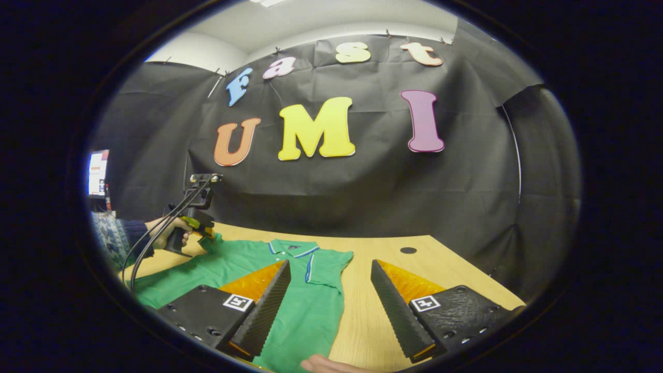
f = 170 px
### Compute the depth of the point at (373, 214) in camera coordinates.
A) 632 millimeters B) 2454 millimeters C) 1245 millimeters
A) 632 millimeters

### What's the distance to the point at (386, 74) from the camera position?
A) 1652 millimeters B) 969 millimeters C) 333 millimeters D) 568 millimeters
D) 568 millimeters

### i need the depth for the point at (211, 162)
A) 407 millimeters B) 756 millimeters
B) 756 millimeters

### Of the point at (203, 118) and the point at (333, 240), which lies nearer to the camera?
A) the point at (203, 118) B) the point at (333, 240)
B) the point at (333, 240)

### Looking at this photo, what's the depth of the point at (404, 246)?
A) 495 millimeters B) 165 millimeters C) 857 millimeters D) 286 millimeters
A) 495 millimeters

